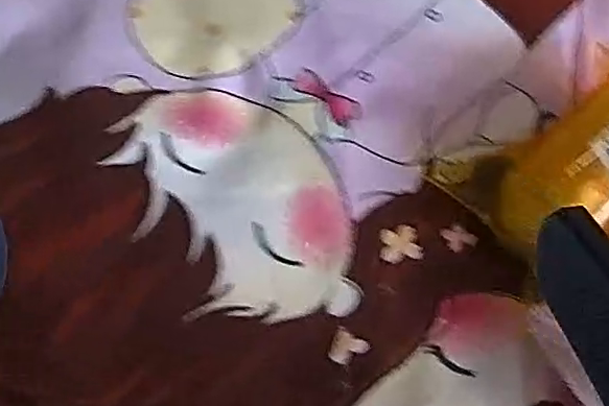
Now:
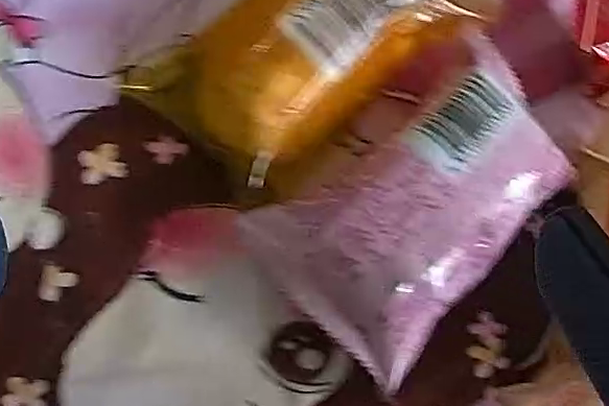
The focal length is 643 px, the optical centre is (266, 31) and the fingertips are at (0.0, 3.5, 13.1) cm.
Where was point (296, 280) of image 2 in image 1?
[568, 365]
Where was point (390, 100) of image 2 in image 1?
out of view
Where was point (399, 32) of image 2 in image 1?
out of view
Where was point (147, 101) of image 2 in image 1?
[453, 194]
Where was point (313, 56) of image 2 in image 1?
out of view
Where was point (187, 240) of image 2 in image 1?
[469, 321]
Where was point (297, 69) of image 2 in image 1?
[602, 187]
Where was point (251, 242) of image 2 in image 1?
[537, 330]
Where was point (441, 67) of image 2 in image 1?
out of view
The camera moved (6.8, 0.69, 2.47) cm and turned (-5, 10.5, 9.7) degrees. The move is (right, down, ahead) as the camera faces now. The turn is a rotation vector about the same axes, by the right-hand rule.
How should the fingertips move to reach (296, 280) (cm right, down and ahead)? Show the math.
In image 1: (568, 365)
Lens distortion: too large to triangulate
Depth ≈ 15.8 cm
Right of the camera ≈ 0.8 cm
Down from the camera ≈ 6.5 cm
Offset = (right, down, depth) - fingertips = (0.8, 6.5, 15.8) - (0.0, 3.5, 13.1) = (0.8, 3.0, 2.7) cm
Between the fingers? no
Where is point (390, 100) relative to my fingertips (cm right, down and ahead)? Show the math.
In image 1: out of view, so can't triangulate
Depth ≈ 18.9 cm
Right of the camera = (x - centre x) * depth / focal length = (390 - 266) * 18.9 / 643 = 3.6 cm
Down from the camera = (y - centre y) * depth / focal length = (100 - 31) * 18.9 / 643 = 2.0 cm
Offset = (right, down, depth) - fingertips = (3.6, 2.0, 18.9) - (0.0, 3.5, 13.1) = (3.6, -1.5, 5.8) cm
Between the fingers? no
